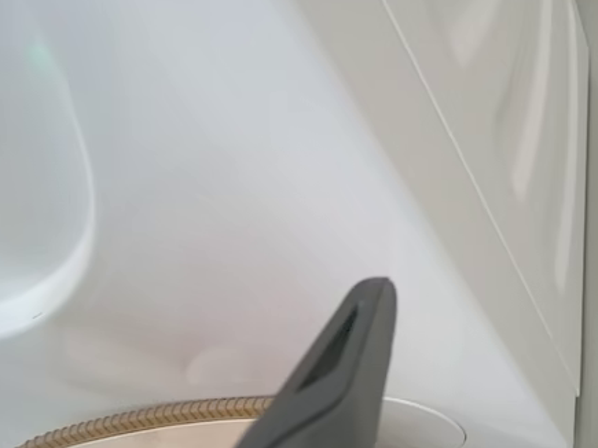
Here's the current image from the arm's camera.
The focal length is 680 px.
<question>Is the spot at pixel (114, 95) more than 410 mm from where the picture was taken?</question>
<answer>no</answer>
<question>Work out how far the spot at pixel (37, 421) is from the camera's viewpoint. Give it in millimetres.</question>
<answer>529 mm</answer>
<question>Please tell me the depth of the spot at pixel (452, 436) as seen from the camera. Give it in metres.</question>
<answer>0.398 m</answer>
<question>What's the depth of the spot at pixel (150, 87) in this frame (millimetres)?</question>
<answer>237 mm</answer>
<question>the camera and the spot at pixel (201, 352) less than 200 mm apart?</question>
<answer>no</answer>
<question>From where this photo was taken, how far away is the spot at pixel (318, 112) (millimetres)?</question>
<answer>224 mm</answer>
